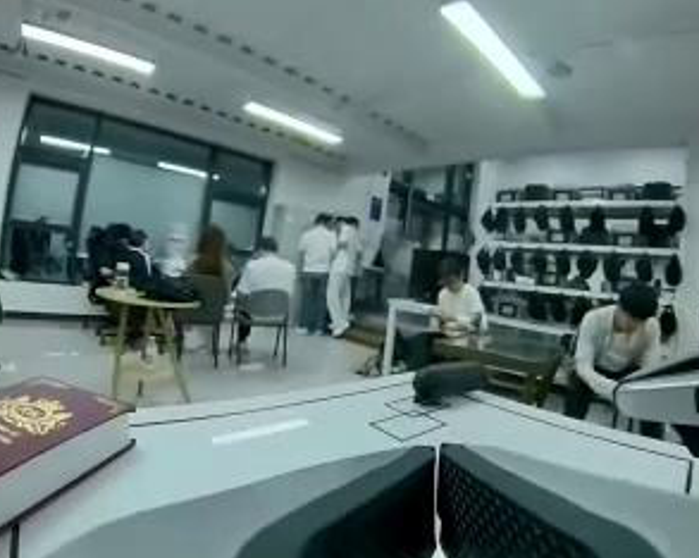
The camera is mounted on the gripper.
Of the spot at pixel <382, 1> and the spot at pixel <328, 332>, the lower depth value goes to the spot at pixel <382, 1>.
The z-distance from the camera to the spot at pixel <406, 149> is 4.77 meters.
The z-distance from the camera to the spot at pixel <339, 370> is 3.60 meters.
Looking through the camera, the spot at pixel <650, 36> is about 1.47 meters away.
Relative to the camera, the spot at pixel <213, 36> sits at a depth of 2.88 meters.
